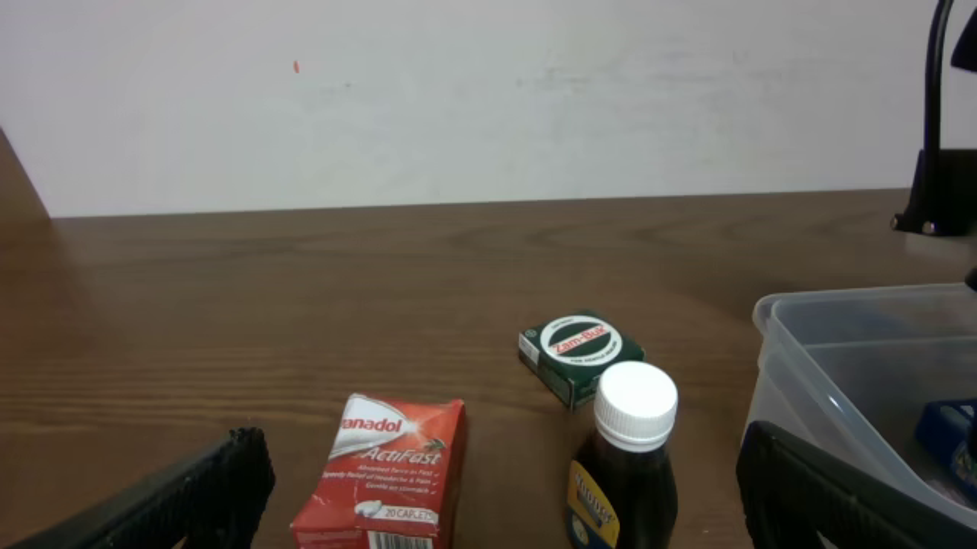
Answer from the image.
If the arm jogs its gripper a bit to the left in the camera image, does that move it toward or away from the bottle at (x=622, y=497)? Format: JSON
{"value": "away from"}
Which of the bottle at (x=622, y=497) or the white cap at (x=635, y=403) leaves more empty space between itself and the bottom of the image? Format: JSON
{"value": "the white cap"}
